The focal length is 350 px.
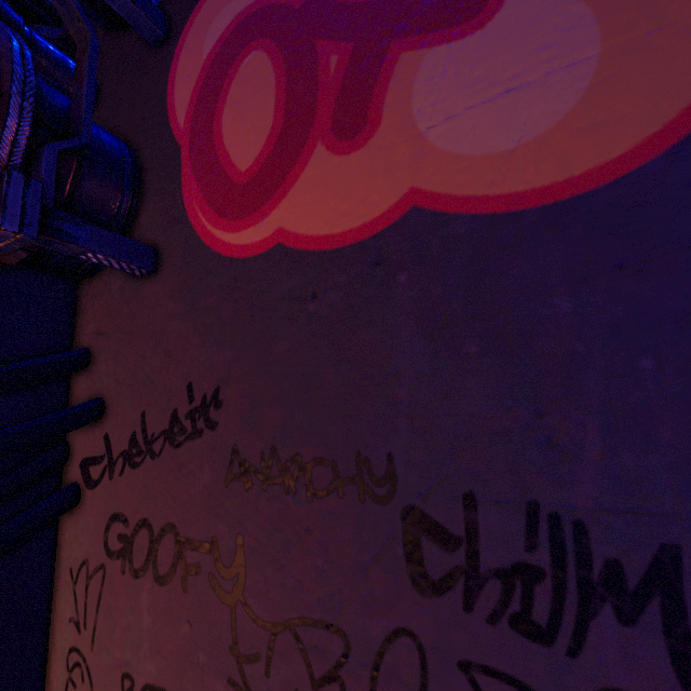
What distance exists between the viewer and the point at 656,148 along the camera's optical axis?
1.44 m

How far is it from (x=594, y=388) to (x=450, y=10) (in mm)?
2143

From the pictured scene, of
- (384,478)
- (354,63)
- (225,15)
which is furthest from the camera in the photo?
(225,15)

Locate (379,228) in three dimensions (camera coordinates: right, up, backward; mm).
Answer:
(191, 659, -1944)

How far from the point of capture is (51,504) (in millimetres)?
2639

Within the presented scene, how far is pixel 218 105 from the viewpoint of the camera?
105 inches

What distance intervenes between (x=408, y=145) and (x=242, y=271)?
1.29m

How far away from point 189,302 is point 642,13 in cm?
289

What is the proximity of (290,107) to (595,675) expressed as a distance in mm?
3323

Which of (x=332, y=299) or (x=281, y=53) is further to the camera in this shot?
(x=281, y=53)

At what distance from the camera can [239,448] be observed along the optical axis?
2.18 m

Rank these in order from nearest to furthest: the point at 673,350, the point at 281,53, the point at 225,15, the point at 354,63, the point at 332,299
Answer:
the point at 673,350 < the point at 332,299 < the point at 354,63 < the point at 281,53 < the point at 225,15

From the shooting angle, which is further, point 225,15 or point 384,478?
point 225,15

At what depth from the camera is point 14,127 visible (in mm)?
2057

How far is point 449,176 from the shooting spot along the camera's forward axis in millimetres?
1807

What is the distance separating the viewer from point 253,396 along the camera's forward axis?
2180mm

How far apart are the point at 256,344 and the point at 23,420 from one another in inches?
84.1

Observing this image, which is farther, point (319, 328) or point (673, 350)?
point (319, 328)

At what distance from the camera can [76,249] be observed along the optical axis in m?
2.28

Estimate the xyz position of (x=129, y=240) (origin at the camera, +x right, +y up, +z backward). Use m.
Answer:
(-1.59, 0.78, -2.54)

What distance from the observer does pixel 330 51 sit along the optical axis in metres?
2.25

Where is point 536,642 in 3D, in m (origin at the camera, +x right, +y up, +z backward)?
(0.78, -1.22, -1.41)

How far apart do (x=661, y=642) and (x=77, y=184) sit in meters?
4.07
